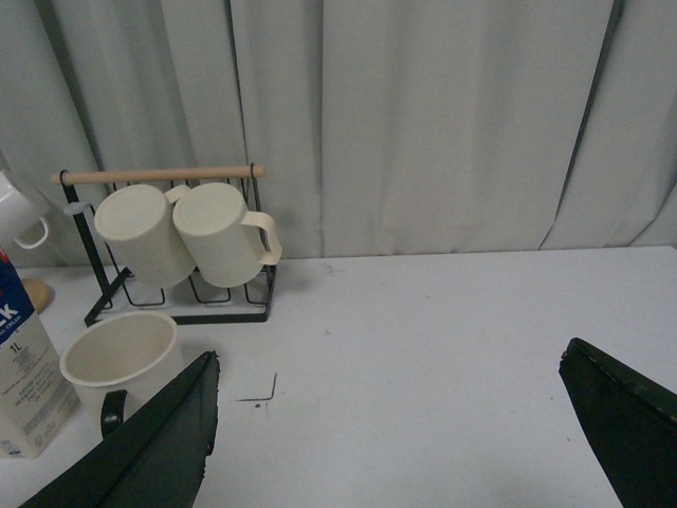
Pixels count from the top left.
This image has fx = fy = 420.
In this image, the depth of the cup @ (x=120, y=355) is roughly 405 millimetres.
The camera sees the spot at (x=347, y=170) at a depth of 553 millimetres.
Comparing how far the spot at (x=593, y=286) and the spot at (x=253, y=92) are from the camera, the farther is the spot at (x=593, y=286).
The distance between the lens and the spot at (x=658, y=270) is 597 millimetres.
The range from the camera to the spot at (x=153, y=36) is 469 millimetres.
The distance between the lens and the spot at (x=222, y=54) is 462 millimetres.
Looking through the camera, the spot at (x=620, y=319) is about 510 millimetres away.
